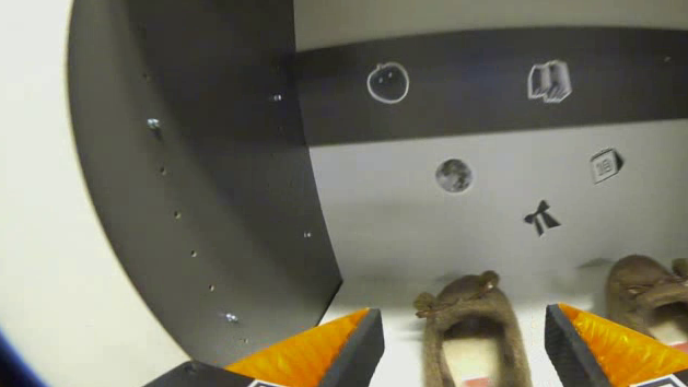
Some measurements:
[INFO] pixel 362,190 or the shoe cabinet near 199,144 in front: shoe cabinet near 199,144
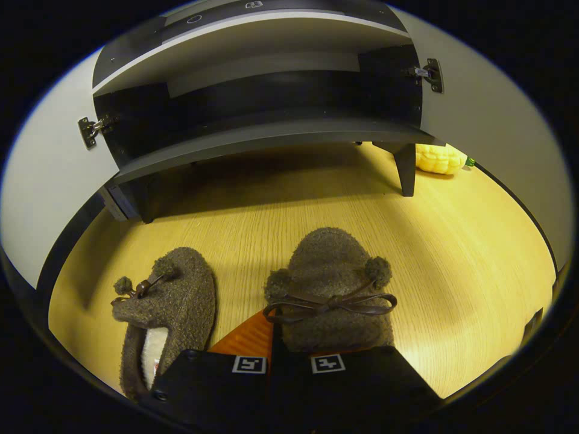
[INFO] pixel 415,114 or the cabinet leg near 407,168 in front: pixel 415,114
